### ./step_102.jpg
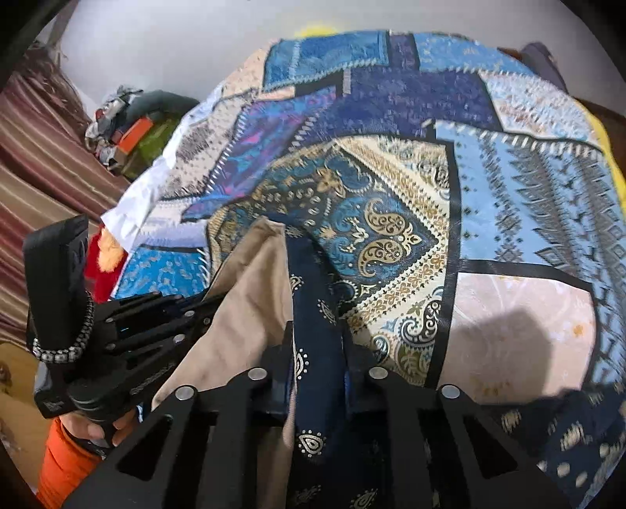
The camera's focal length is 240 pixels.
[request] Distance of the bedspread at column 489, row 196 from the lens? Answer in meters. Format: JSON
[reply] {"result_m": 0.116}
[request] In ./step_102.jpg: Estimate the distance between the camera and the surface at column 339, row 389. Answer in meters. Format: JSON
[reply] {"result_m": 0.074}
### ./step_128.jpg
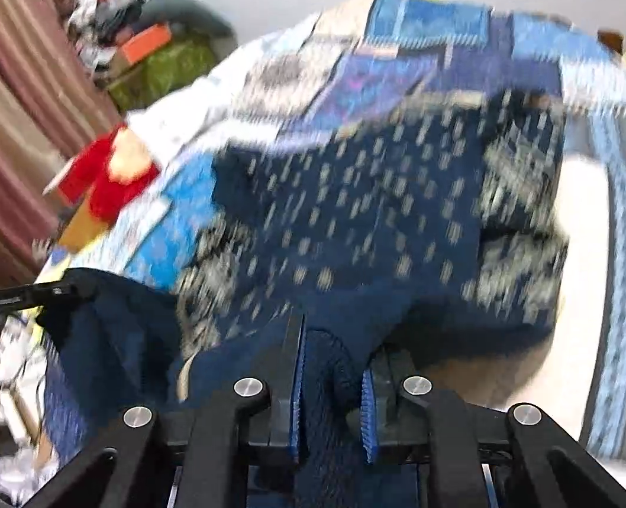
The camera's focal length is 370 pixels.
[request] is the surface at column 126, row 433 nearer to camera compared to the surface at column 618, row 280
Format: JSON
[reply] {"result": true}
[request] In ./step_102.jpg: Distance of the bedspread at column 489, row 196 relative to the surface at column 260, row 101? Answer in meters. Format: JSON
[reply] {"result_m": 0.440}
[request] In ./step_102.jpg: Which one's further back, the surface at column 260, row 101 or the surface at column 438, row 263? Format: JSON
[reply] {"result": "surface at column 260, row 101"}
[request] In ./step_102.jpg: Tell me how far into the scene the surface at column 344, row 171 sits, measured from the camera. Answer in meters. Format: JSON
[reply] {"result_m": 0.159}
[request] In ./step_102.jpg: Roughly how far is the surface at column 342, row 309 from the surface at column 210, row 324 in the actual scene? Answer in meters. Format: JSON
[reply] {"result_m": 0.091}
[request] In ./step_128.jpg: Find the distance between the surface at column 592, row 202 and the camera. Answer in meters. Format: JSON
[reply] {"result_m": 0.250}
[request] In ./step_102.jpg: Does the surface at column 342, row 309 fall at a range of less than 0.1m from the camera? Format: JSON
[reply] {"result": false}
